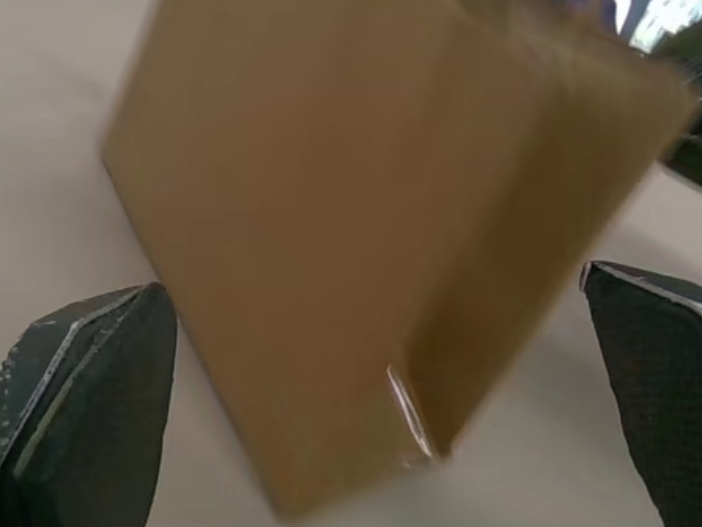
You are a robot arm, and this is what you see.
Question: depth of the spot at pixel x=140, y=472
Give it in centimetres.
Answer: 7.9

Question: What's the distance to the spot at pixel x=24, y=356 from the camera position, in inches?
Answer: 2.6

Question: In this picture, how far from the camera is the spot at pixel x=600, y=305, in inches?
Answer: 3.9

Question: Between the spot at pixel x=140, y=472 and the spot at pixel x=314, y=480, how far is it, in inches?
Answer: 4.2

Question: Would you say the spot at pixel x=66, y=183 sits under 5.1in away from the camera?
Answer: No

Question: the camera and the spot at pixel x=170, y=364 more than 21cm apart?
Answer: No

